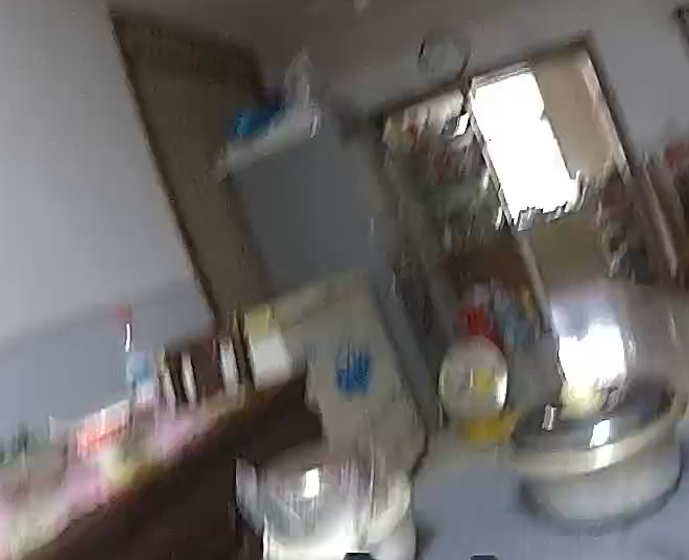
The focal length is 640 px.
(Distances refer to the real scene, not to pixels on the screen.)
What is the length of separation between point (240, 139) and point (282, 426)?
253.3cm

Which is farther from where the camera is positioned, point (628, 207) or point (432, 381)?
point (628, 207)

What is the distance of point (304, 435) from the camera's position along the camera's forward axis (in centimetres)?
113.4

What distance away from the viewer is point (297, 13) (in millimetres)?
4235

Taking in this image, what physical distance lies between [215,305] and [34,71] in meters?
1.343

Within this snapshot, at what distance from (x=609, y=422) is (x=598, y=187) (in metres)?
4.577

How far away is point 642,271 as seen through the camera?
472.5 centimetres

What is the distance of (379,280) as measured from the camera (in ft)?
10.492

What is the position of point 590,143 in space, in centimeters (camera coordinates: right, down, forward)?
(187.9, -112.8, 471.7)

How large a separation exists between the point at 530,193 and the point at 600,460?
4.620 meters

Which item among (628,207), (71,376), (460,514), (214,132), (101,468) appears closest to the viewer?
(460,514)

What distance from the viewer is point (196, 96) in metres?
3.416

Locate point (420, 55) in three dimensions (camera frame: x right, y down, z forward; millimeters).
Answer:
(543, -1758, 4765)

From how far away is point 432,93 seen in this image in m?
4.788

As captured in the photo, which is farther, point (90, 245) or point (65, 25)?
point (65, 25)

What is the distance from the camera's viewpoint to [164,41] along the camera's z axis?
328.2 centimetres

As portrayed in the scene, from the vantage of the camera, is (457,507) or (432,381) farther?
(432,381)

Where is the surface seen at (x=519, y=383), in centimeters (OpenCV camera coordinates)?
(97.6, 56.9, 346.1)

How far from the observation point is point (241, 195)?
3400 mm

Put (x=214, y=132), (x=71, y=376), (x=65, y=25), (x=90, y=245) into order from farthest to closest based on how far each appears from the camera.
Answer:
(x=214, y=132)
(x=65, y=25)
(x=90, y=245)
(x=71, y=376)

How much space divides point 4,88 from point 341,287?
157.7cm

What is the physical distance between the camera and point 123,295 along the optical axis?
2370mm

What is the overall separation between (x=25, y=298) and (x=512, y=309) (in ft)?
11.113
